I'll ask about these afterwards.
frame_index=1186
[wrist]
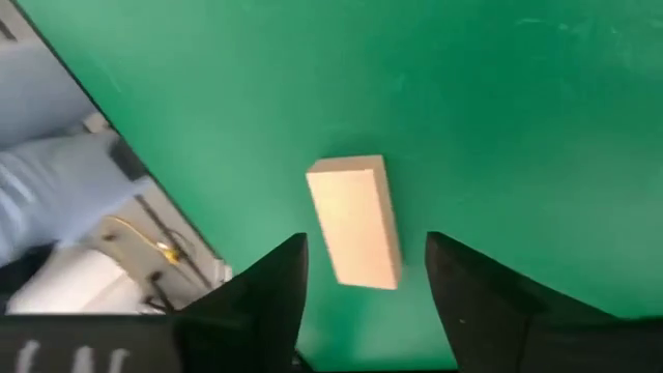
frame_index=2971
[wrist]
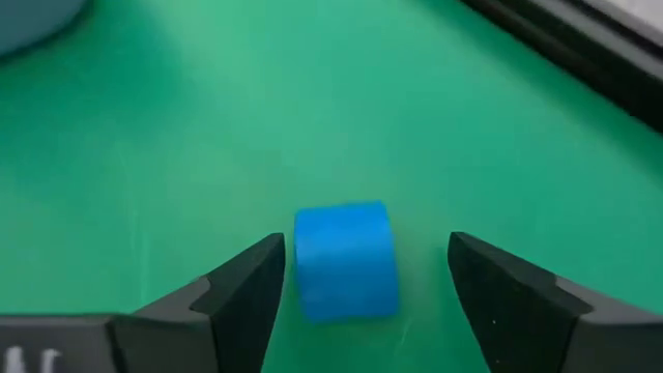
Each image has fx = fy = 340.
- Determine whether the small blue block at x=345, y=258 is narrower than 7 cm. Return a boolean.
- True
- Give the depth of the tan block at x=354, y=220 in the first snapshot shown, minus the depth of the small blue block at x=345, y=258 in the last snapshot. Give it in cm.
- 4.6 cm.
